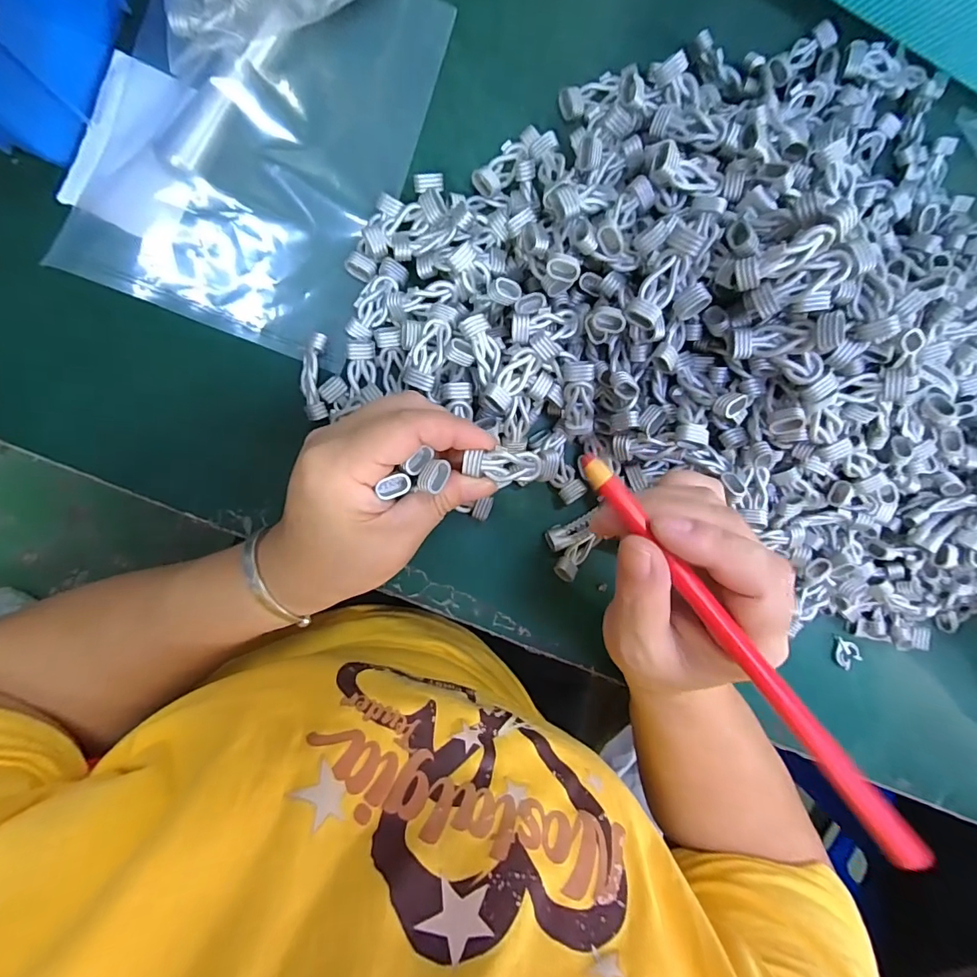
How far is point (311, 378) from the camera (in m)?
0.243
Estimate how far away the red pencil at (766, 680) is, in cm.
16.8
